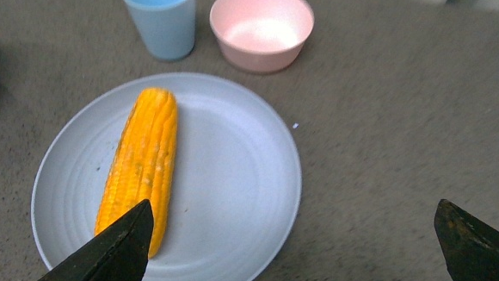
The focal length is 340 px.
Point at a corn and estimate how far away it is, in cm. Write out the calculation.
Location: (141, 171)
Opposite edges: (113, 162), (171, 177)
Span in the image = √((171 - 113)² + (177 - 162)²) = 60 px
Physical span ≈ 4.8 cm
Distance = focal length × physical span / span in the image = 340 × 4.8 / 60 = 27.2 cm
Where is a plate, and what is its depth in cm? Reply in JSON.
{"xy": [237, 175], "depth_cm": 32.2}
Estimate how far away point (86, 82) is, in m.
0.387
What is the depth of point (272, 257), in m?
0.259
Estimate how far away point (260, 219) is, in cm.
29.8
